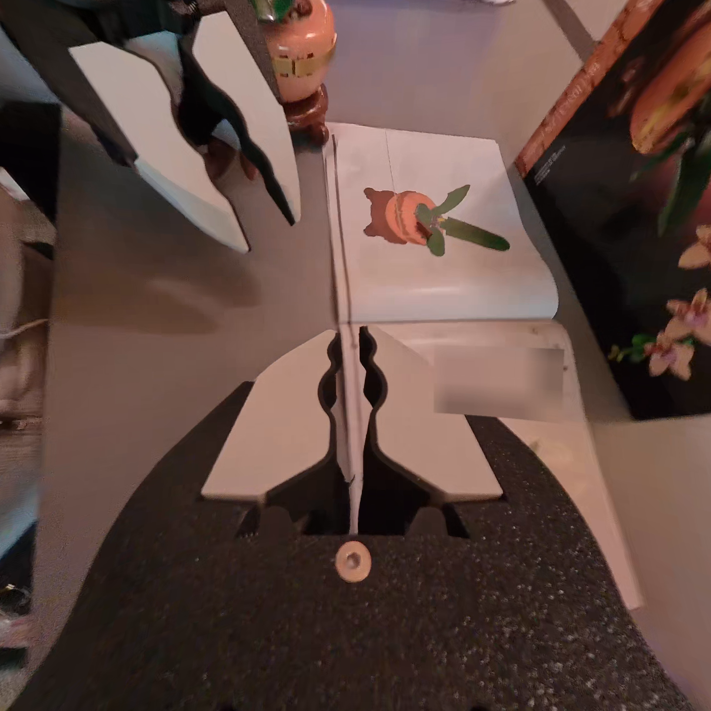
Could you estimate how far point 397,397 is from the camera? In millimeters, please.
88
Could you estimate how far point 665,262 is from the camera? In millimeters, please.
194
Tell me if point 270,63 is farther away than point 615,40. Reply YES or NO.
NO
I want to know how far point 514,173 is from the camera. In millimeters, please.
293
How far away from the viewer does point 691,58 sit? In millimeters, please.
169
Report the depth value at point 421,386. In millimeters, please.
92
